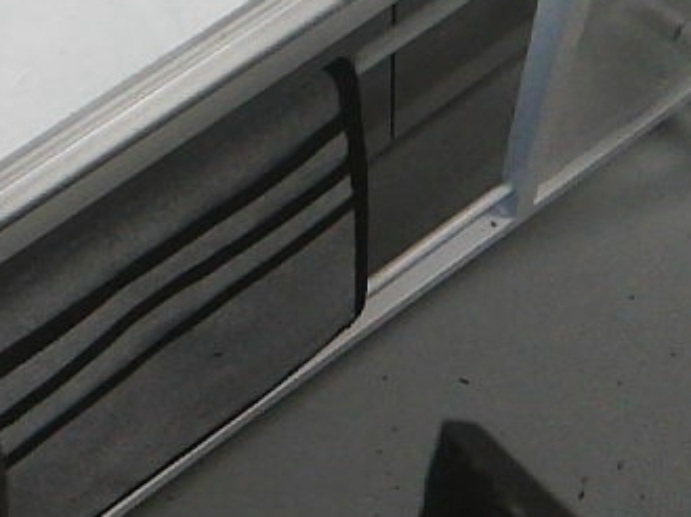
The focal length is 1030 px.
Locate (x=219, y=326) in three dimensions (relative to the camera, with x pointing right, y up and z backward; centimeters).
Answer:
(-6.7, -3.7, -55.4)

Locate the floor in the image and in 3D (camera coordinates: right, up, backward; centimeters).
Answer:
[635,345], at (30.2, -9.0, -115.5)

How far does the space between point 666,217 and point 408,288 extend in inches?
22.76

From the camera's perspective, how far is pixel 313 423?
3.676 feet

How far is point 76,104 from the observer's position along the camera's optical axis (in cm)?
32.3

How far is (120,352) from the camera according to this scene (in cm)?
50.2

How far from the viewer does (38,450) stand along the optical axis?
520mm

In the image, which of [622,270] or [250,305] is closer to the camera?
[250,305]

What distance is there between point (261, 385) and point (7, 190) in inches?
14.75

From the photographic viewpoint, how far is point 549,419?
1120 millimetres

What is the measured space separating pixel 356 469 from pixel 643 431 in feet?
0.957

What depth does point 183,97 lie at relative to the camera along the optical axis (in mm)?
338

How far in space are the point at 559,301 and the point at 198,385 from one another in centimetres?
66.1

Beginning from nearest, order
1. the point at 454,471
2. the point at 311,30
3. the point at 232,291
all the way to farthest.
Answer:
the point at 454,471, the point at 311,30, the point at 232,291

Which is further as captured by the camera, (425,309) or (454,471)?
(425,309)

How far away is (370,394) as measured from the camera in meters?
1.135

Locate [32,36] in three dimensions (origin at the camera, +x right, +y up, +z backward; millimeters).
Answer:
(-96, 68, -307)

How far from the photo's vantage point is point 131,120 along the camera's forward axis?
33.2 centimetres
